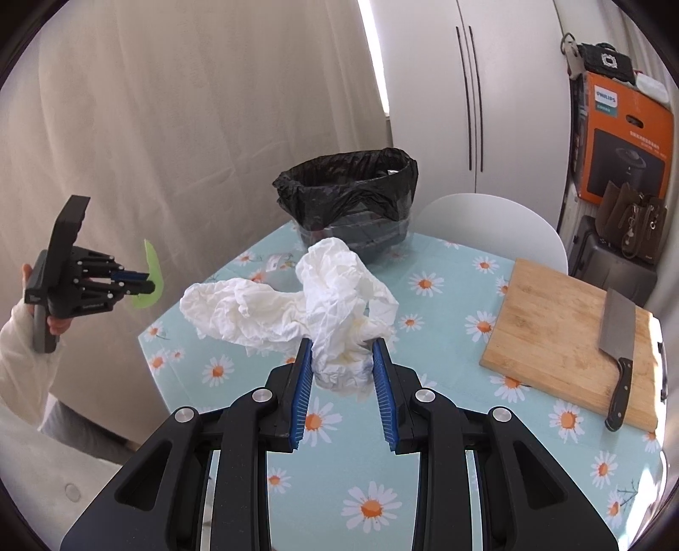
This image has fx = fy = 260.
the surface at (173, 299) range from camera: 72.1 cm
the surface at (259, 320) depth value: 12.7 cm
depth to the surface at (407, 343): 35.5 cm
the surface at (337, 288)-the surface at (521, 281) closer to camera: the surface at (337, 288)
sensor-to-surface at (225, 139) distance: 68.6 cm
